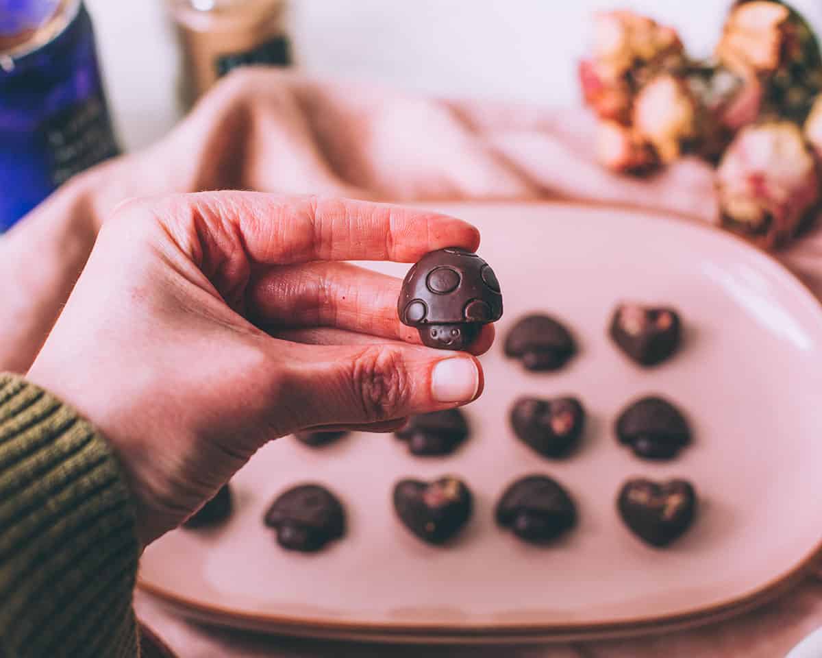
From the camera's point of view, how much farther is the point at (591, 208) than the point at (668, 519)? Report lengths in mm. approx. 69 mm
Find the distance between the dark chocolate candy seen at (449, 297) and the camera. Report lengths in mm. approx. 298 mm
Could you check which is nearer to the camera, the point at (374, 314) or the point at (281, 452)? the point at (374, 314)
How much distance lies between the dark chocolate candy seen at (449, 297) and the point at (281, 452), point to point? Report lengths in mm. approx. 115 mm
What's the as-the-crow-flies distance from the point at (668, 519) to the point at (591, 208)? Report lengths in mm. approx. 117 mm
